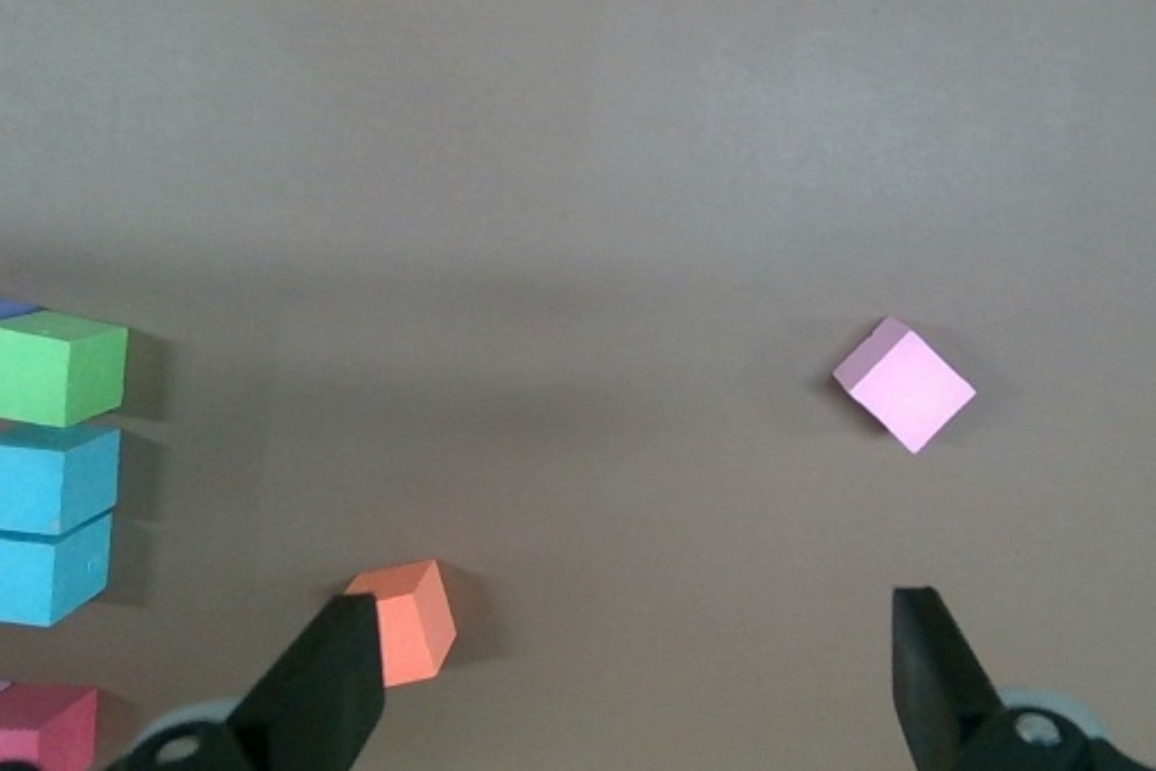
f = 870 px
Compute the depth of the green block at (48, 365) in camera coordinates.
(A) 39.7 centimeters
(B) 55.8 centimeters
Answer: (B) 55.8 centimeters
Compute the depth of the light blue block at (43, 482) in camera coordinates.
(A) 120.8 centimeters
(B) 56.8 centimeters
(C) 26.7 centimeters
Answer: (B) 56.8 centimeters
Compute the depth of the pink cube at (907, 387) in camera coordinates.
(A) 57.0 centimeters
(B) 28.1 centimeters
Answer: (A) 57.0 centimeters
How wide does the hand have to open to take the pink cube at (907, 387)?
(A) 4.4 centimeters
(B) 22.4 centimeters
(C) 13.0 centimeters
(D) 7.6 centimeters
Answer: (D) 7.6 centimeters
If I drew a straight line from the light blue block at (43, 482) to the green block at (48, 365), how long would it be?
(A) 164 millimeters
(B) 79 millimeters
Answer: (B) 79 millimeters
